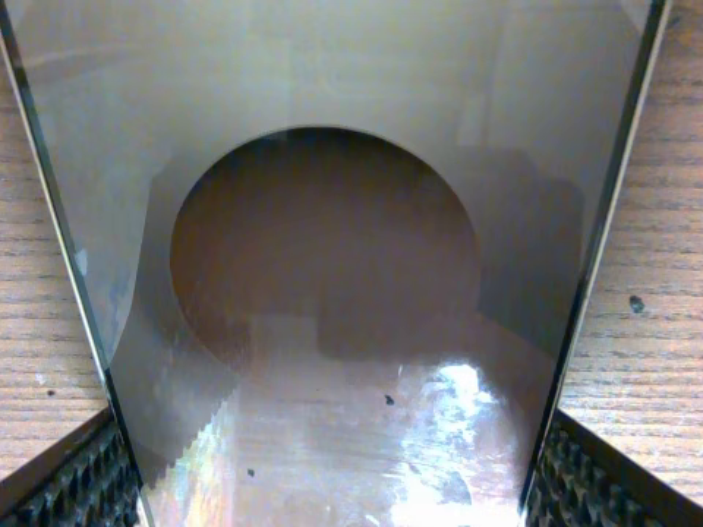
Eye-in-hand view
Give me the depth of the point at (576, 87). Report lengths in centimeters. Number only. 6.2
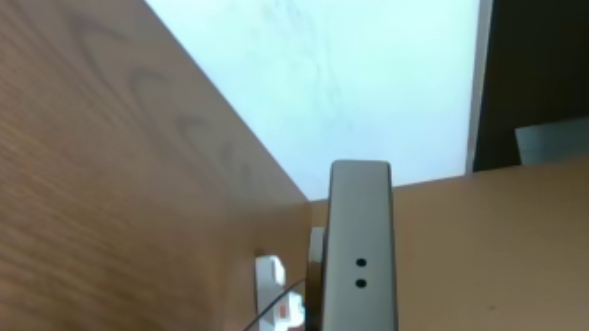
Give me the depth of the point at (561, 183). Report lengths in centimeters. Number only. 115.3
